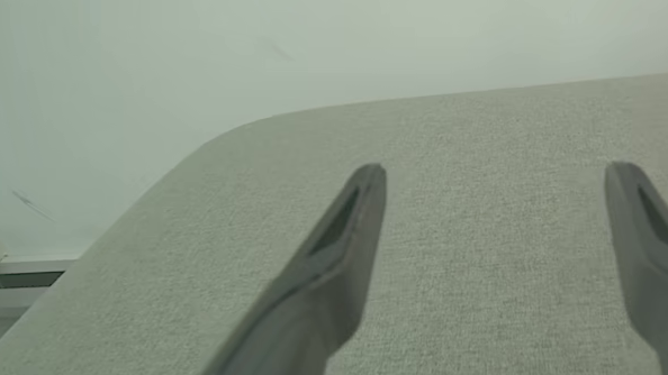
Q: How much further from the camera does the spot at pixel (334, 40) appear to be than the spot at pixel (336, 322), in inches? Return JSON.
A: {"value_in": 24.0}
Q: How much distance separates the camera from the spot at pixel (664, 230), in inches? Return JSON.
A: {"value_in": 3.2}
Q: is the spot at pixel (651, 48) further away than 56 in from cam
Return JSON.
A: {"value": false}
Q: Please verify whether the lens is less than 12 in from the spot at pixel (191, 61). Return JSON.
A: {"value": false}
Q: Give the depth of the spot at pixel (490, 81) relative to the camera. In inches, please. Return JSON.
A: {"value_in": 25.9}
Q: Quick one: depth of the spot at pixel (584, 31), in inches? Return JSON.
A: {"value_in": 23.3}
